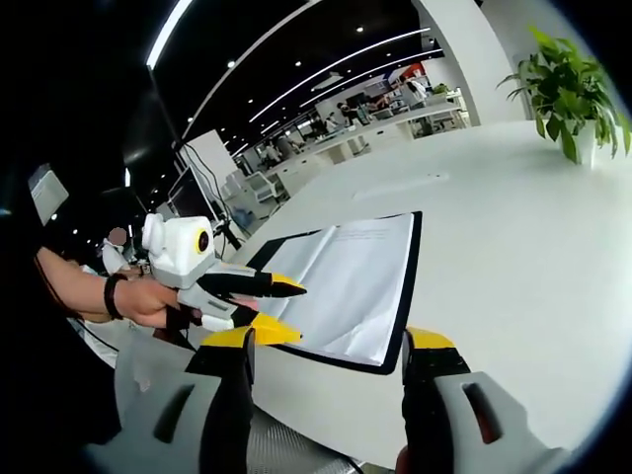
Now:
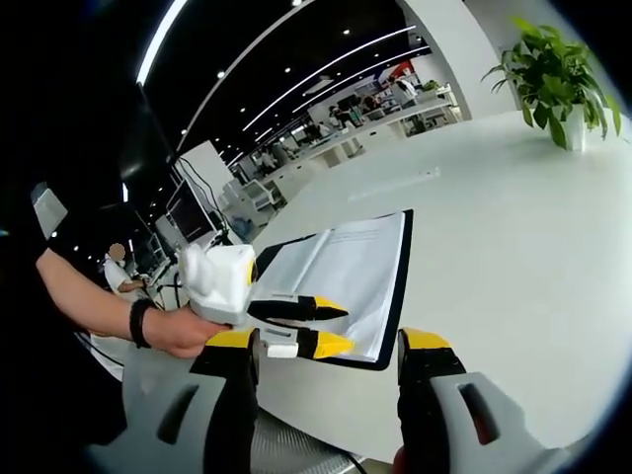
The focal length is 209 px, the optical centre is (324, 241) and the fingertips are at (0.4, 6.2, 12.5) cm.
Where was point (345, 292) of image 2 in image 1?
[351, 290]
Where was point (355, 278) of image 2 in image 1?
[362, 277]
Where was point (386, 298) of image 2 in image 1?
[394, 300]
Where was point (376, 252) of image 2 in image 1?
[384, 251]
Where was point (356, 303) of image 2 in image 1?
[363, 303]
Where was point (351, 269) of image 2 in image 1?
[357, 267]
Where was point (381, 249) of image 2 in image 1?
[389, 248]
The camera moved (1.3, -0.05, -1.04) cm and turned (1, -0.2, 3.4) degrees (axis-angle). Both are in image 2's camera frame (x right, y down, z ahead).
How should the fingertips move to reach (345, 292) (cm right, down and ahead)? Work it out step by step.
Match in image 1: (351, 290)
Lens distortion: small
With the camera's turn undone = (351, 290) rotated by (-1, 0.2, -3.4) degrees = (355, 292)
Shift in x = 355 - 345 = 10 px
Pixels from centre = 355 - 324 = 31 px
Depth = (focal length · move right - pixels from centre · move ahead) / shift = (209 · 1.3 - 31 · (-1.04)) / 10 = (271.7 - (-32.24)) / 10 = 303.94 / 10 = 30.4 cm
Right of the camera ≈ 3.1 cm
Down from the camera ≈ 7.6 cm
Offset = (right, down, depth) - fingertips = (3.1, 7.6, 30.4) - (0.4, 6.2, 12.5) = (2.7, 1.4, 17.9) cm
If I closed now, would that point be between the fingertips? no
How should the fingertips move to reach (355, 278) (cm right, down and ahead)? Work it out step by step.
Match in image 1: (362, 277)
Lens distortion: small
With the camera's turn undone = (362, 277) rotated by (-1, 0.2, -3.4) degrees = (365, 278)
Shift in x = 365 - 355 = 10 px
Pixels from centre = 365 - 324 = 41 px
Depth = (focal length · move right - pixels from centre · move ahead) / shift = (209 · 1.3 - 41 · (-1.04)) / 10 = (271.7 - (-42.64)) / 10 = 314.34 / 10 = 31.4 cm
Right of the camera ≈ 4.9 cm
Down from the camera ≈ 5.7 cm
Offset = (right, down, depth) - fingertips = (4.9, 5.7, 31.4) - (0.4, 6.2, 12.5) = (4.5, -0.5, 18.9) cm
If I closed now, would that point be between the fingertips? no
